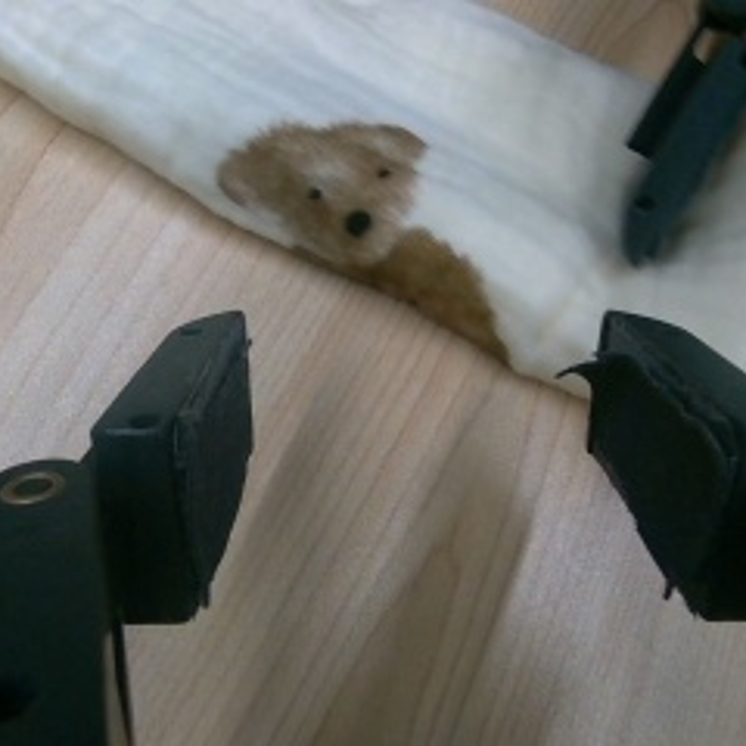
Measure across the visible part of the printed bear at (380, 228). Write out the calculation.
True size: about 2.8 cm
Opposite edges: (353, 279), (424, 148)
Apparent size = sqrt((424 - 353)^2 + (279 - 148)^2) = 149 px
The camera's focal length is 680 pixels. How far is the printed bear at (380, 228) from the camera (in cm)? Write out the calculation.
Depth = focal length * true size / apparent size = 680 * 2.8 / 149 = 12.8 cm
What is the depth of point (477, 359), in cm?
13.2
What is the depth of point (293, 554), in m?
0.115
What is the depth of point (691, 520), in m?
0.072
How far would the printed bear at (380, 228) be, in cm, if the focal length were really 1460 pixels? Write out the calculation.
Depth = focal length * true size / apparent size = 1460 * 2.8 / 149 = 27.4 cm
